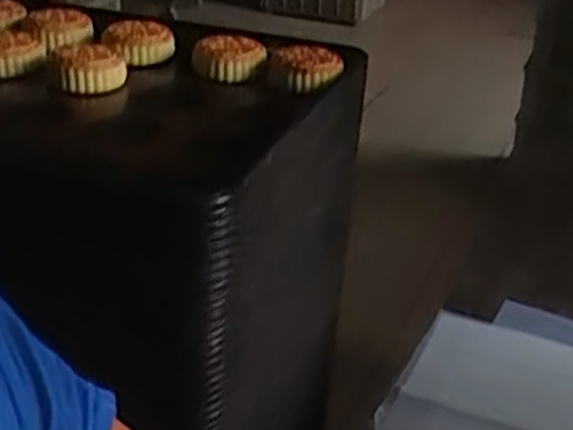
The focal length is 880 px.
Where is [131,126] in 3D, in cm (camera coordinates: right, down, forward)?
(-14.3, -8.2, 82.8)

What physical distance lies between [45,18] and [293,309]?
1.471ft

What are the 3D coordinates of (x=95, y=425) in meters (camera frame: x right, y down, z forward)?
(-0.074, 0.082, 0.345)

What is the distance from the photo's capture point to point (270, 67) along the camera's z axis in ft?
3.027

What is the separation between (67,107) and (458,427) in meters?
0.501

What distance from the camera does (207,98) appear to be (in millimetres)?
879

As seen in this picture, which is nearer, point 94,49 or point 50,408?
point 50,408

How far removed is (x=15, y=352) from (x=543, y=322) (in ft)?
2.823

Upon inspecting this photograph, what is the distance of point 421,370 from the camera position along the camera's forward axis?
971mm

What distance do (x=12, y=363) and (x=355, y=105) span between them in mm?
644

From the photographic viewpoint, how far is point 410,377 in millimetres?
954

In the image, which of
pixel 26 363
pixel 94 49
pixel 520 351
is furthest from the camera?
pixel 520 351

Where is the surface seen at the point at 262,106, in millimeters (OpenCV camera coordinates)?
(-23, -103, 840)

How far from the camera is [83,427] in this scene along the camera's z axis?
13.30 inches

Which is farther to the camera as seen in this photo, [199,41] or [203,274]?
[199,41]

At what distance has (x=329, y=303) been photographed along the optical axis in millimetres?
1135

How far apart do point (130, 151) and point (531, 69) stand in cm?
224.0

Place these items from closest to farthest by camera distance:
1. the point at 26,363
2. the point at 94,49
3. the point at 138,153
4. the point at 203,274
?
the point at 26,363 < the point at 203,274 < the point at 138,153 < the point at 94,49

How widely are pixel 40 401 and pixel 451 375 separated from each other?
0.713 metres

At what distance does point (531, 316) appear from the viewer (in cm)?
107.6

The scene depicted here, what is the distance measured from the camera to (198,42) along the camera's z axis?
943mm

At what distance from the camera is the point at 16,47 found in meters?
0.941

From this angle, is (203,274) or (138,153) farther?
(138,153)
